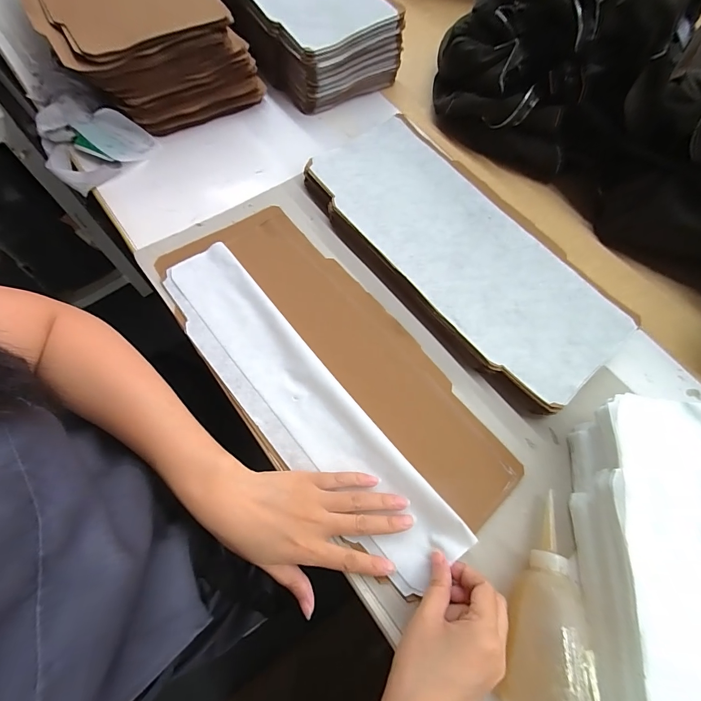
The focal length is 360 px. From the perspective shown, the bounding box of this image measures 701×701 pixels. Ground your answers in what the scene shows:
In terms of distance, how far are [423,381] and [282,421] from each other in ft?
0.529

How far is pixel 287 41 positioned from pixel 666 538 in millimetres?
702

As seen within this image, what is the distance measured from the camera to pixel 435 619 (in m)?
0.274

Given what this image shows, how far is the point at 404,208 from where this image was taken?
0.453m

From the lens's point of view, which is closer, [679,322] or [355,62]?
[679,322]

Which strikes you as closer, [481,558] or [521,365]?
[481,558]

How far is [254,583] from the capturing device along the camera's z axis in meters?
0.415

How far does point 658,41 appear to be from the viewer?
432mm

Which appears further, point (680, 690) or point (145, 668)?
point (680, 690)

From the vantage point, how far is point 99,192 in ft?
1.481

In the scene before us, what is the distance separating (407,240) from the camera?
0.439 metres

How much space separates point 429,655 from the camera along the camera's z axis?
25.2 centimetres

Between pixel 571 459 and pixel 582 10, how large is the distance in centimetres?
50.7

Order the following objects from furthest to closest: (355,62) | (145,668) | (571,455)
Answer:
(355,62)
(571,455)
(145,668)

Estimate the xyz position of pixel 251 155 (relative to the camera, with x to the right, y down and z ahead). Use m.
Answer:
(-0.140, -0.276, 0.504)

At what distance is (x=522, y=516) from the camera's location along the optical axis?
1.166 ft

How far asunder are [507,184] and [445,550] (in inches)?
19.58

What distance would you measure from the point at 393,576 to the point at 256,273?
0.372 meters

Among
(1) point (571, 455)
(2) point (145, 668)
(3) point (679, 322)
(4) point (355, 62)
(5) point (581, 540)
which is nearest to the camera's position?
(2) point (145, 668)

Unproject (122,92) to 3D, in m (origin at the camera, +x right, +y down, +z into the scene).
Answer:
(-0.283, -0.320, 0.441)

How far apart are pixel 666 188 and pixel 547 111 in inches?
6.98

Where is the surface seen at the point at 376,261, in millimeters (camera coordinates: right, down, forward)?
(32, -110, 441)

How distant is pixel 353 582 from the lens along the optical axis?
12.67 inches
